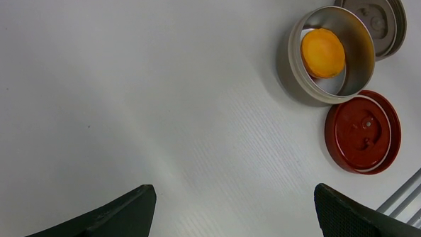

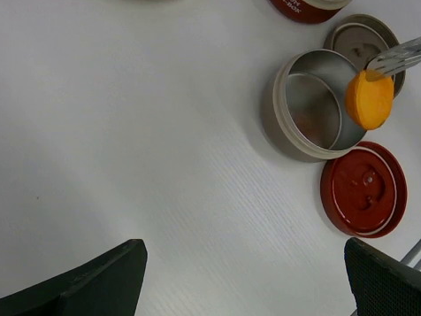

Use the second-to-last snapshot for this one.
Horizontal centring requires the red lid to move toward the left.
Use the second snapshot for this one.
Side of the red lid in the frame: right.
